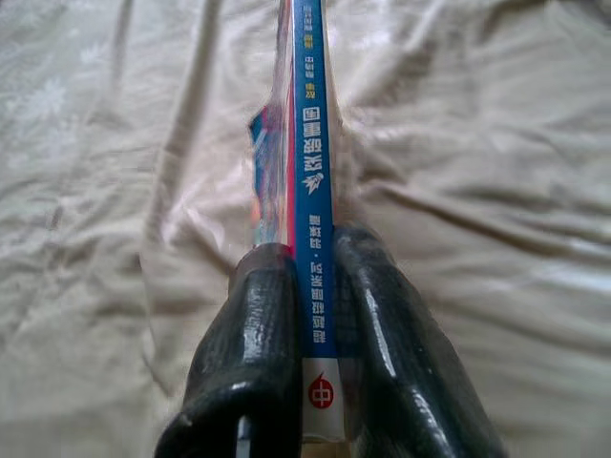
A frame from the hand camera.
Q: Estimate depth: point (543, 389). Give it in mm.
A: Somewhere near 186mm.
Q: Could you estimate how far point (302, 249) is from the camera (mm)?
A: Depth: 89mm.
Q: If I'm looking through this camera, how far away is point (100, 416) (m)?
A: That's 0.257m.
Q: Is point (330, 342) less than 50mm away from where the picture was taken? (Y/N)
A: N.
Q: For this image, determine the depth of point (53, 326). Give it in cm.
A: About 30.9cm.
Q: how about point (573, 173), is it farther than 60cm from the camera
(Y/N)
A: N.
